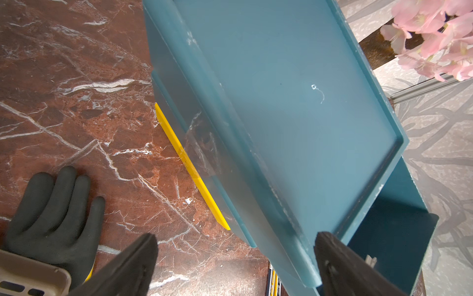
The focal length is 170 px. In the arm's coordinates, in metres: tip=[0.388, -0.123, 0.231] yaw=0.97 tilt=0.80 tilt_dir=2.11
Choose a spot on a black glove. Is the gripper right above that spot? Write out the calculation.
Black glove: pixel (50, 235)
Spot straight below the gripper: (185, 207)
Gap right in the picture ≈ -0.163 m
Gap up in the picture ≈ -0.023 m
Picture right, in the arm's axes = (cos(yaw), sin(yaw)) = (cos(0.97), sin(0.97)) = (0.565, 0.825)
Picture up, in the arm's axes = (-sin(yaw), cos(yaw)) = (-0.825, 0.565)
Move = gap right × picture right + gap up × picture up = -0.163 × (0.565, 0.825) + (-0.023) × (-0.825, 0.565) = (-0.073, -0.147) m
New position = tip + move = (0.388, -0.123) + (-0.073, -0.147) = (0.315, -0.270) m
Length of the move = √((-0.073)² + (-0.147)²) = 0.164 m
Lined up (within 0.02 m)? 0.164 ≥ 0.02, so no
